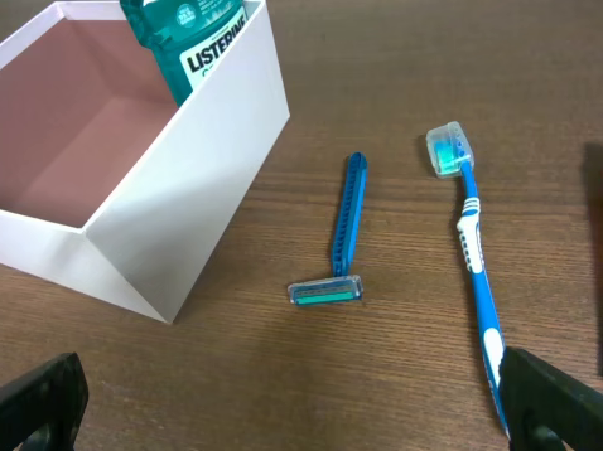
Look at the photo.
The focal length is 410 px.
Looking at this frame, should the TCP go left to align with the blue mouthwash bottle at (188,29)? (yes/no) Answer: yes
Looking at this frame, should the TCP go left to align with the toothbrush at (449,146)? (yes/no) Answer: no
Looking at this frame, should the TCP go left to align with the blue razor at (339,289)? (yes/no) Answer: no
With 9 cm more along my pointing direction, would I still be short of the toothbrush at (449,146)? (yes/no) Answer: yes
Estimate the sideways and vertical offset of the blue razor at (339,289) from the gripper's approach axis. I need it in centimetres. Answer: right by 3.0 cm / down by 4.9 cm
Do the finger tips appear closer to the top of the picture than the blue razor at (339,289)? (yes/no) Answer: no
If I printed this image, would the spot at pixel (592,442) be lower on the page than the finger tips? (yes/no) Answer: yes
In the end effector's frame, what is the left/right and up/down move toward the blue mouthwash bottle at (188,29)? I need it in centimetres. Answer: left by 5.2 cm / up by 7.6 cm
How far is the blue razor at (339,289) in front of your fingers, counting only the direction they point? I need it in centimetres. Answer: 11.1 cm
